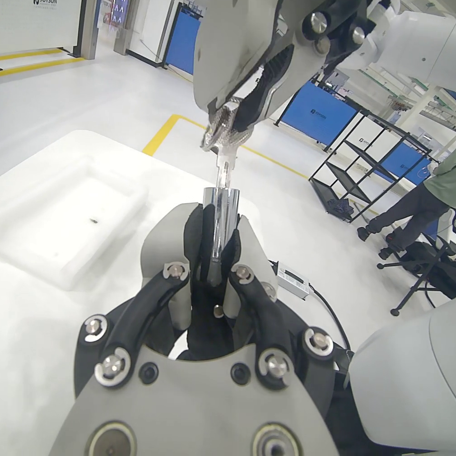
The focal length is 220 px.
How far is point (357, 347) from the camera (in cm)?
131.1
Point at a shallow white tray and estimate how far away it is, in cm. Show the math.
Location: (52, 231)
Opposite edges: (31, 188), (103, 250)
Size in pixels = sqrt((103 - 31)**2 + (250 - 188)**2) = 95 px
Physical size ~ 16.6 cm
Distance from the camera = focal length * physical size / size in pixels = 220 * 16.6 / 95 = 38.4 cm
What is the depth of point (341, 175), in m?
2.780
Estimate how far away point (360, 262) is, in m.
2.078
